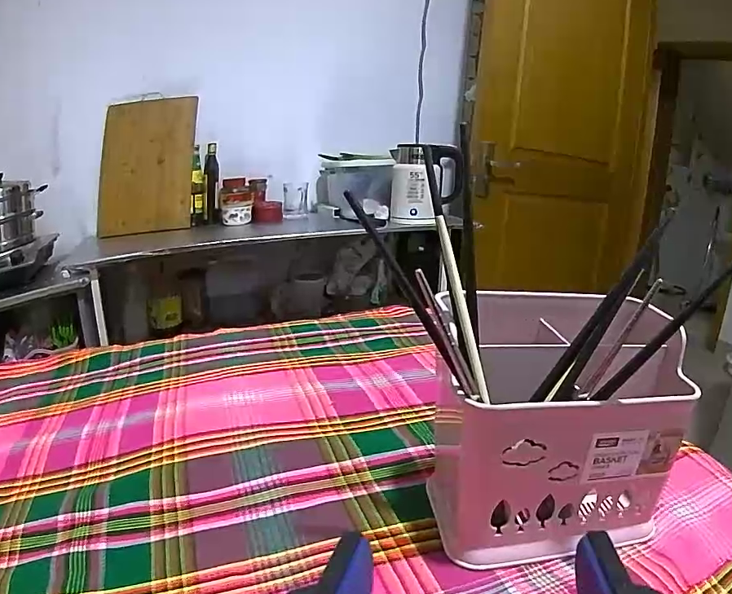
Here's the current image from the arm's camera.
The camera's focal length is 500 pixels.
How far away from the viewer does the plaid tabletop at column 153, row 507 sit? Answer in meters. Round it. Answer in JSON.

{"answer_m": 0.3}

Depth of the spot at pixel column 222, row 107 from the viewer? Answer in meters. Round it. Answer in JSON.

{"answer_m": 1.6}

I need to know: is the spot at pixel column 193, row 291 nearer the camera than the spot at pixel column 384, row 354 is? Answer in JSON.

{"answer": false}

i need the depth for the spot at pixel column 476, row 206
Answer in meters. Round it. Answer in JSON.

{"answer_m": 1.6}

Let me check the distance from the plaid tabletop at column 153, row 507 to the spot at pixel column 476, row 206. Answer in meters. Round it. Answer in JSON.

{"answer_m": 1.4}

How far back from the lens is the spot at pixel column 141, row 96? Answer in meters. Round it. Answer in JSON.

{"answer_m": 1.5}

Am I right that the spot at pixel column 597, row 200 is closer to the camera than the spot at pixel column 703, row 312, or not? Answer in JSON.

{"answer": true}

